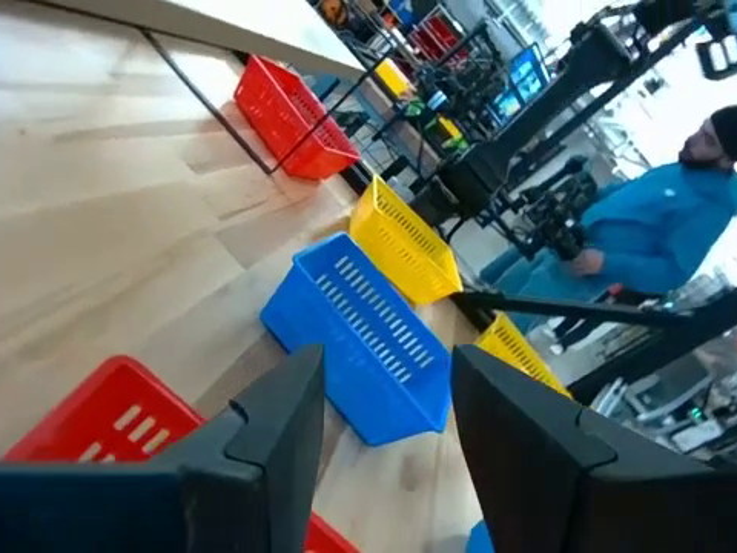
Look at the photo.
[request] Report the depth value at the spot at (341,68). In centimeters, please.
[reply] 41.0 cm.
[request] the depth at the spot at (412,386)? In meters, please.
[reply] 0.434 m.
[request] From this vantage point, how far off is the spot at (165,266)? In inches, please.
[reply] 12.5 in.
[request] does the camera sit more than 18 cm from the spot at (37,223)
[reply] Yes.
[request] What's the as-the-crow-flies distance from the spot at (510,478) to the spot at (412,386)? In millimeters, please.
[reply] 362 mm.
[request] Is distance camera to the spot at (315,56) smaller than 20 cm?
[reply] No.
